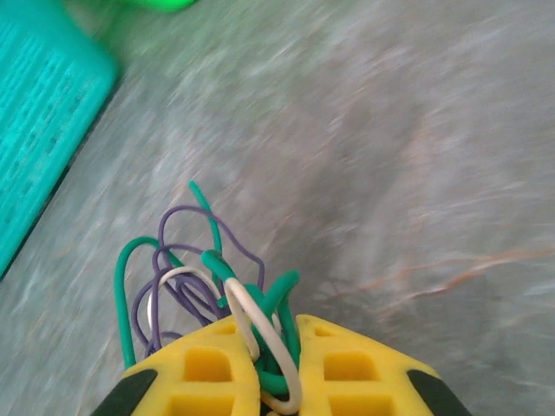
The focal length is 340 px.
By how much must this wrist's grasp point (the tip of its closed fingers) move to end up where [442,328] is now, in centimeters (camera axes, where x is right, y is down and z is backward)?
(5.9, 1.0, -2.9)

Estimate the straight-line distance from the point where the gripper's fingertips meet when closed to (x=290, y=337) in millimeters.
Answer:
17

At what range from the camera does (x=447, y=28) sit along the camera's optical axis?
15.1 cm

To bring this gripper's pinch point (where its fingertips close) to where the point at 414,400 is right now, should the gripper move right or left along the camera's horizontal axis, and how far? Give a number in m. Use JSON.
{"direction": "right", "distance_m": 0.022}

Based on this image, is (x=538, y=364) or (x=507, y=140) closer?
(x=538, y=364)

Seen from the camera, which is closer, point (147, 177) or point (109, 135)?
point (147, 177)

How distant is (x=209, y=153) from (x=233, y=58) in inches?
2.43

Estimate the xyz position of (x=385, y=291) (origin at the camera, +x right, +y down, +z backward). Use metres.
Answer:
(0.041, 0.034, -0.134)

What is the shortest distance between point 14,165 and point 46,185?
0.029m

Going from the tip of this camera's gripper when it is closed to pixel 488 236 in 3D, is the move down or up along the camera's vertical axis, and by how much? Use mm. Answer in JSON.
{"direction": "up", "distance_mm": 24}

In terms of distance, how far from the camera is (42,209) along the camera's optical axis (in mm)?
247

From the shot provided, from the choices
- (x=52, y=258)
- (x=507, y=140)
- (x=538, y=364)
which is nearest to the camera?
(x=538, y=364)

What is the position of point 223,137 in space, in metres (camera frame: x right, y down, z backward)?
(-0.033, -0.038, -0.192)

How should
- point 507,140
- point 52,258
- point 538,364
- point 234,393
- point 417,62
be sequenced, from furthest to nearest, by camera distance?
point 52,258
point 417,62
point 507,140
point 538,364
point 234,393

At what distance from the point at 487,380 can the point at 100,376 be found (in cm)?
18.9

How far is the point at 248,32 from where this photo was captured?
20.5 centimetres

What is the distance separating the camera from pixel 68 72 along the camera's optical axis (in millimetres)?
204

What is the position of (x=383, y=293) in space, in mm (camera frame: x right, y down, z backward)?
(41, 35, -134)

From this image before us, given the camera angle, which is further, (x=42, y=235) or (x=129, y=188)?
(x=42, y=235)

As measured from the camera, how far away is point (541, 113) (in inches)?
4.97

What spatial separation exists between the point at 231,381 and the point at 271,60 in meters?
0.173

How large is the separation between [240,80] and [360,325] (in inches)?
5.78

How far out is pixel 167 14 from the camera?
0.245m

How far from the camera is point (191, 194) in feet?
0.627

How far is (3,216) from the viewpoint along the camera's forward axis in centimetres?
22.0

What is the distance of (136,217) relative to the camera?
0.675ft

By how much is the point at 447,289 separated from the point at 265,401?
8.6 cm
